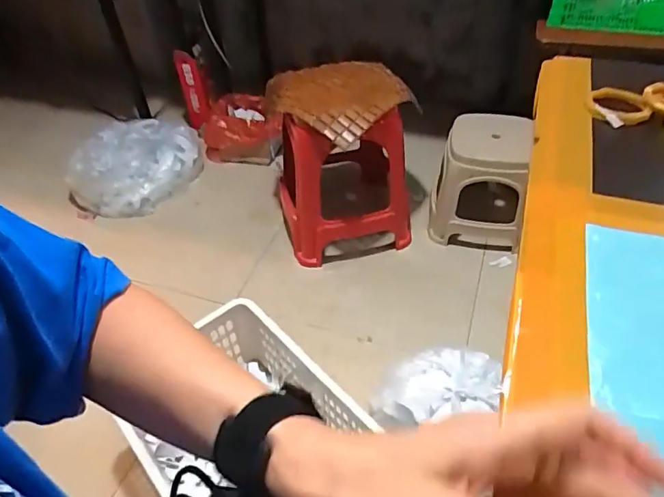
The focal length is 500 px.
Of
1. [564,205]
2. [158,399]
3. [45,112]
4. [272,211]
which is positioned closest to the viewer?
[158,399]

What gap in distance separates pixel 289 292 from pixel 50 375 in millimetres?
1098

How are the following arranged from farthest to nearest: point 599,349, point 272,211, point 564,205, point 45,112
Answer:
point 45,112, point 272,211, point 564,205, point 599,349

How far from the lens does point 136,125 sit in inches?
62.64

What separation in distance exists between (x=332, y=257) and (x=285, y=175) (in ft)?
0.891

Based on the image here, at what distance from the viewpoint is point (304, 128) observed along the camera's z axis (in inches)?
45.43

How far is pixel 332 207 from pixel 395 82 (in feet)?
1.667

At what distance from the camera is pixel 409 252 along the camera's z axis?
1.454 meters

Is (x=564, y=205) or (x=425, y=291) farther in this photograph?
(x=425, y=291)

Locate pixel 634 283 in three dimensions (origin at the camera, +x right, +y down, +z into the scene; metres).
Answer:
(0.213, 0.025, 0.352)

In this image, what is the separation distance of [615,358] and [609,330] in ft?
0.068

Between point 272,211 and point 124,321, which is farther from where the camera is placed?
point 272,211

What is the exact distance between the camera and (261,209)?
1.567 metres

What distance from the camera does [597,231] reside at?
0.391 meters

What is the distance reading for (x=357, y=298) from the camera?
1.315 metres

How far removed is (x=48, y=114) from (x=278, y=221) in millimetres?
1152

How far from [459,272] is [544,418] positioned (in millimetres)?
1204

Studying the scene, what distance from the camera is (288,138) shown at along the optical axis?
1240mm

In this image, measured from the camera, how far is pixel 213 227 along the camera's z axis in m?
1.627

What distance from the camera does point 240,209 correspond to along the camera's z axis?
1.628 metres

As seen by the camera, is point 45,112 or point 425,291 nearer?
point 425,291

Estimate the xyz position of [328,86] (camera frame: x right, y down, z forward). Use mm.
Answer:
(-8, -400, 1238)

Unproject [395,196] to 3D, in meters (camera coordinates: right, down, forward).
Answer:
(0.168, -0.137, 1.336)
